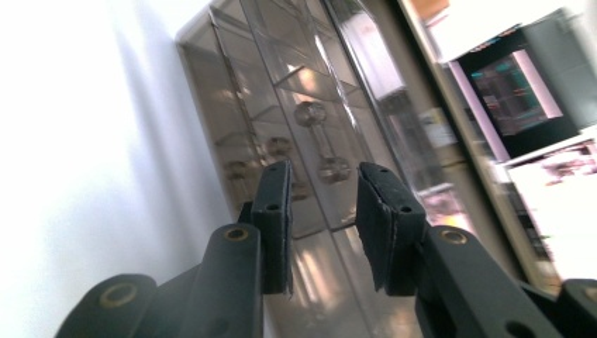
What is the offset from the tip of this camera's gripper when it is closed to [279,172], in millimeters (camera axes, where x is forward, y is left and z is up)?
(-16, 15, 5)

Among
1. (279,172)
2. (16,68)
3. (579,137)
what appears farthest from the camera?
(579,137)

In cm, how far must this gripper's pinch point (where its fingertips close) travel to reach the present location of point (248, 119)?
8.5

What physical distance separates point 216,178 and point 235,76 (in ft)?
0.206

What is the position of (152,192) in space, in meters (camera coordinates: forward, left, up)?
(0.155, 0.074, -0.012)

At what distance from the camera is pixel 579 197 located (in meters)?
1.413

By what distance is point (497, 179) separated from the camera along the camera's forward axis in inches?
62.37

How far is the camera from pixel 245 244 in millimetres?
67

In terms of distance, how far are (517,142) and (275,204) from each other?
5.968 feet

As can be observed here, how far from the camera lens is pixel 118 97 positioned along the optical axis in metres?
0.160

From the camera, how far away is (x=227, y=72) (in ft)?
0.612

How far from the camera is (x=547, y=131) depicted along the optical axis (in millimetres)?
1452

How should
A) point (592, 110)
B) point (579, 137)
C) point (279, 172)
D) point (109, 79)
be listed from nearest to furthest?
point (279, 172), point (109, 79), point (579, 137), point (592, 110)

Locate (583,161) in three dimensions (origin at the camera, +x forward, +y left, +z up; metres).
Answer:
(1.390, -1.306, 0.034)

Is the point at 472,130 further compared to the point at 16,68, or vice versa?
the point at 472,130

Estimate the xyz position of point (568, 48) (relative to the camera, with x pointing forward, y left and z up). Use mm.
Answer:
(2822, -2504, 1113)

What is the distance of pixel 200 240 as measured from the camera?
16.5cm

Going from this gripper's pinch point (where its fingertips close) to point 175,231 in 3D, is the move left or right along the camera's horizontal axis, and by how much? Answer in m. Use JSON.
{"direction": "left", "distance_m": 0.071}

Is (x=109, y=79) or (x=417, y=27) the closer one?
(x=109, y=79)

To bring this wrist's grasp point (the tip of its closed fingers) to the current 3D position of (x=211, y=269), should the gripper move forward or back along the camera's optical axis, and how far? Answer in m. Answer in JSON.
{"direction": "back", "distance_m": 0.053}

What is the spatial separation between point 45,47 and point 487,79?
181.7 centimetres

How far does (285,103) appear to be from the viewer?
16.7 cm

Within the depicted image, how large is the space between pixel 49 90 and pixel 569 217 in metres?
1.928

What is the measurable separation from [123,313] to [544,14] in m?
3.883

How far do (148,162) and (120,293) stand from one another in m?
0.116

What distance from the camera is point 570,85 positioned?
285.3 cm

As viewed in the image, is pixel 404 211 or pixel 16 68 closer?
pixel 404 211
